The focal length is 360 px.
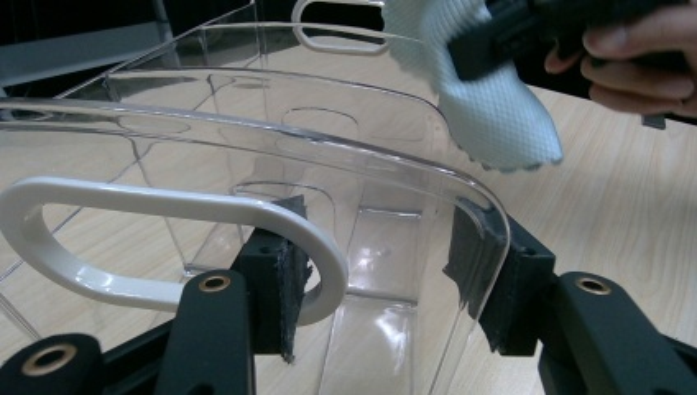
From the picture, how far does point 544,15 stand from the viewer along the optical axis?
16.7cm

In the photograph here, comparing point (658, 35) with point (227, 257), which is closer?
point (658, 35)

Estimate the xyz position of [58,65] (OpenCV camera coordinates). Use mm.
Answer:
(-1338, -611, 1631)

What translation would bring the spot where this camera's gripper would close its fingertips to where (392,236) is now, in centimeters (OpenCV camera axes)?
(2.1, 2.0, 14.1)

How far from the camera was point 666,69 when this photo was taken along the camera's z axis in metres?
0.19

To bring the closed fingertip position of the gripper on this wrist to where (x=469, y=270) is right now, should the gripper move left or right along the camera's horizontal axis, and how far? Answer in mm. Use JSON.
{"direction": "right", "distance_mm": 18}

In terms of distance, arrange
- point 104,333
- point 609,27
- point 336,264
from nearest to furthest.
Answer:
point 336,264 < point 609,27 < point 104,333

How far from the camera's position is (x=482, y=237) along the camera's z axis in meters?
0.08

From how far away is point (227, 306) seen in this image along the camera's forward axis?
2.43 inches

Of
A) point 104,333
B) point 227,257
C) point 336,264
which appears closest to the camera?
point 336,264

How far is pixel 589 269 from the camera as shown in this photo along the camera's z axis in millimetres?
236

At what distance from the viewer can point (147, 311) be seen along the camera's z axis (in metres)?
0.20

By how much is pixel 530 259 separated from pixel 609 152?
36.7 centimetres

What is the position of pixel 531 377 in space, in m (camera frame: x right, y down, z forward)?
(0.092, 0.091, 0.178)

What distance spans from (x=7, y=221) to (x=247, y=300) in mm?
69

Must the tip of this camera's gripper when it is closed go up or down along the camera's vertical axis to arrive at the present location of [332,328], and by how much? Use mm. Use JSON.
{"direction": "down", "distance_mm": 65}

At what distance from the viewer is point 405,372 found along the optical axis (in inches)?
7.07

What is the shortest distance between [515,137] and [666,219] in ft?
0.61

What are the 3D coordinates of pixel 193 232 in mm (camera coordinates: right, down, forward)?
(-111, 25, 255)

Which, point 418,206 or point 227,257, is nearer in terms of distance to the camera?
point 227,257

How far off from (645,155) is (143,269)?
0.45 meters

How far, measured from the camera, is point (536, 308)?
7.5 cm

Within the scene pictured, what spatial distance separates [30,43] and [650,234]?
2196 millimetres

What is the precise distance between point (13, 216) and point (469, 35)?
0.19 metres

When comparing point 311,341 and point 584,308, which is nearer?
point 584,308

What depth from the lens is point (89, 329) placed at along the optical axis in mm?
195

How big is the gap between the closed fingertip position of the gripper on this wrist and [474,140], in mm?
113
